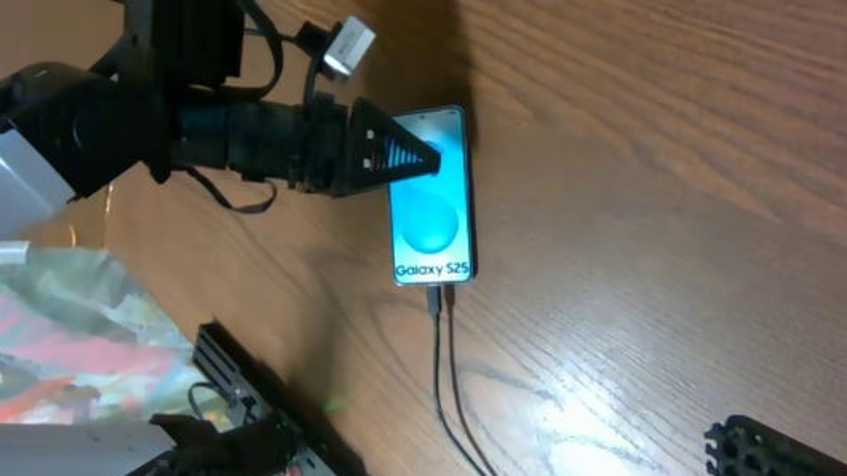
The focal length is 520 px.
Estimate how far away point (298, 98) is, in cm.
55.4
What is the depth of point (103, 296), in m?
0.96
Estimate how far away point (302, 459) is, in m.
0.55
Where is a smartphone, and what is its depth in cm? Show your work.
Position in the image: (432, 198)
Edges: (425, 110), (435, 283)
Apparent span = √((435 - 425)² + (283 - 110)²) = 173 px
Physical span ≈ 14.6 cm
Depth = focal length × physical span / apparent span = 520 × 14.6 / 173 = 43.9 cm
